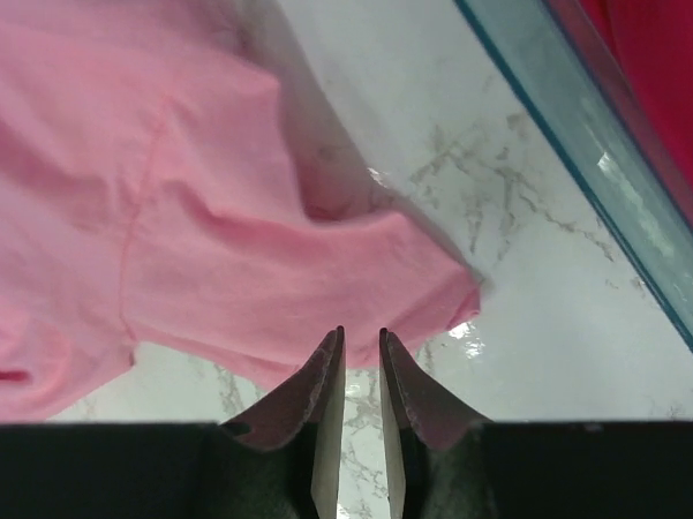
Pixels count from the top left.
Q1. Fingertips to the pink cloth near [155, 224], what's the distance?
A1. about 5.4 inches

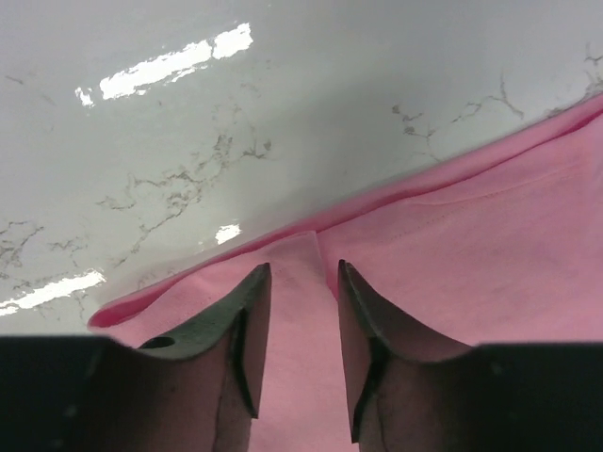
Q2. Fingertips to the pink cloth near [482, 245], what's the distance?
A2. about 3.4 inches

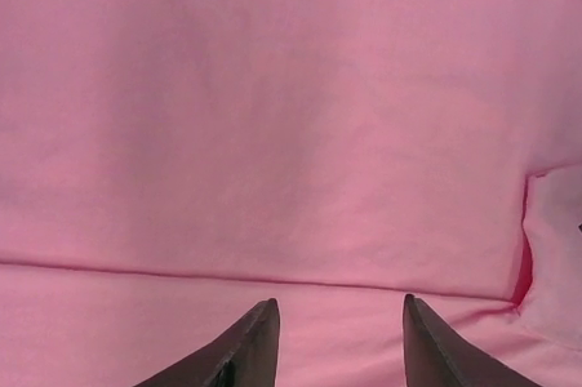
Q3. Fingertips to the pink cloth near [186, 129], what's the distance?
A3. about 5.8 inches

